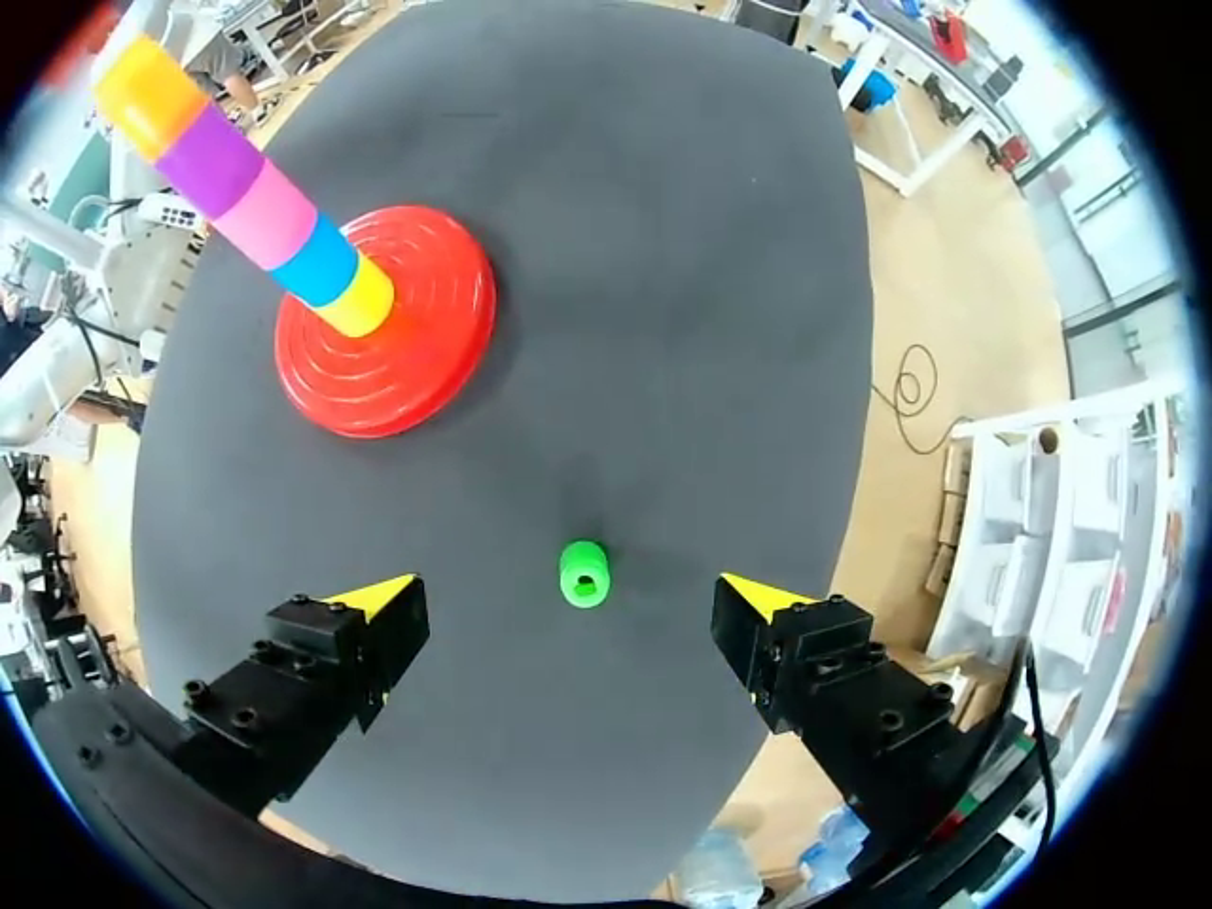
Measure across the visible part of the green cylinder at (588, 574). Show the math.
Actual size: about 2.5 cm
Endpoints: (559, 574), (610, 574)
Apparent size = 610 - 559 = 51 px
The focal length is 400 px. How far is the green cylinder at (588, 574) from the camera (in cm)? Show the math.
Depth = focal length * actual size / apparent size = 400 * 2.5 / 51 = 19.6 cm
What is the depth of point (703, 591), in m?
0.237
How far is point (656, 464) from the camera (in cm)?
24.5
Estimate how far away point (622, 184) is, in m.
0.261
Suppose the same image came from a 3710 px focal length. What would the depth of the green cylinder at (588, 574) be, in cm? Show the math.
Depth = focal length * actual size / apparent size = 3710 * 2.5 / 51 = 181.9 cm
